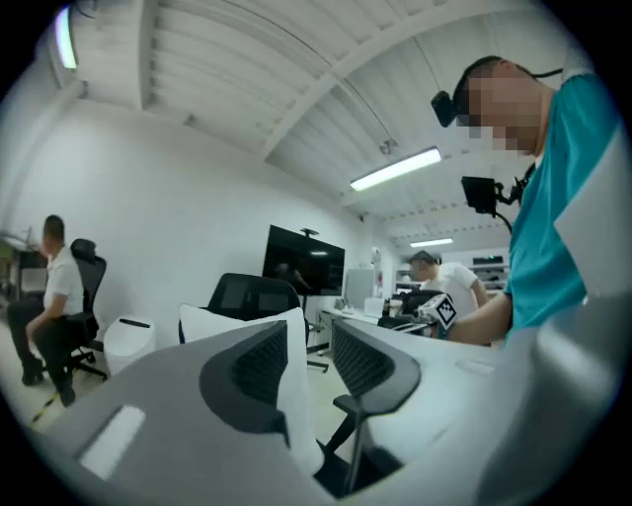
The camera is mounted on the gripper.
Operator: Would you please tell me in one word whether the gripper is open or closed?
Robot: Open
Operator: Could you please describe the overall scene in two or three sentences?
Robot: This is a wide, fisheye view of a bright white room with office chairs, a large dark screen on a stand and a work surface. A person in a teal top wearing head-mounted gear stands close by on the right, while someone in a white shirt leans over further back. Another person in a white top and dark trousers sits on an office chair at the left.
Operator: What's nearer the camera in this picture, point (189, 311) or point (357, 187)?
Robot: point (189, 311)
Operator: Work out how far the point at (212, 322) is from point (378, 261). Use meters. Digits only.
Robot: 3.49
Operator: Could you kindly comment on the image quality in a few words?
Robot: Brightly lit, slightly soft, with strong fisheye distortion.
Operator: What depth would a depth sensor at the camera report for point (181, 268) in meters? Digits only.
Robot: 1.20
